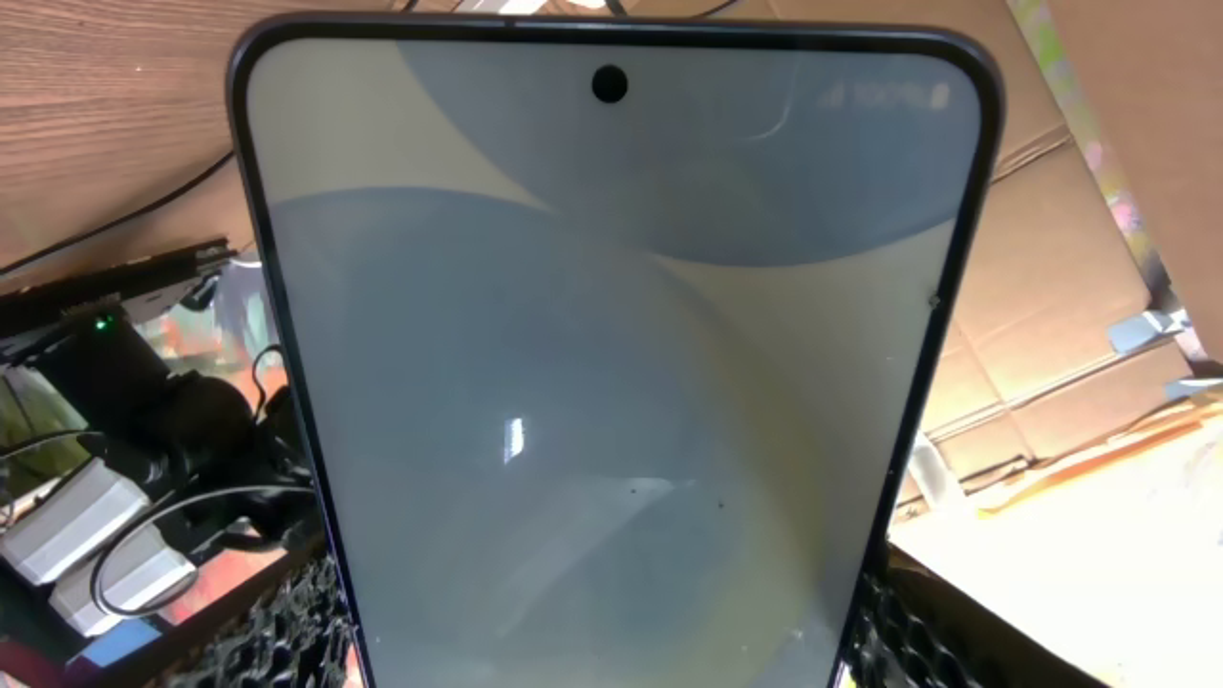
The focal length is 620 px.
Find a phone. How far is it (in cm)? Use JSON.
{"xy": [612, 421], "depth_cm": 7.5}
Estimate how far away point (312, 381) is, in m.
0.074
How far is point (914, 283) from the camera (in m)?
0.067
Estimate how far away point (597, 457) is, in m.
0.077
